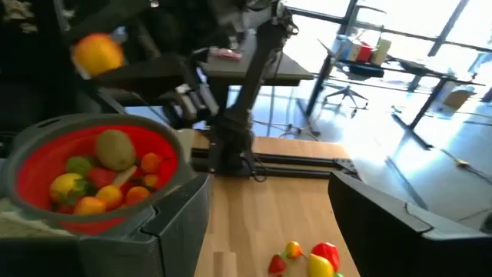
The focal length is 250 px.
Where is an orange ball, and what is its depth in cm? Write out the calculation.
Position in the image: (98, 55)
Opposite edges: (73, 62), (120, 45)
Span in pixels = sqrt((120 - 73)^2 + (62 - 45)^2) = 50 px
True span ≈ 3.5 cm
Depth = focal length * true span / span in pixels = 250 * 3.5 / 50 = 17.5 cm
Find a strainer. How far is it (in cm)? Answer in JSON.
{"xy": [46, 142], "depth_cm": 33.3}
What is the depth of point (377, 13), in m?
3.215
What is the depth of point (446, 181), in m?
2.344
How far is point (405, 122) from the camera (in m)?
3.225
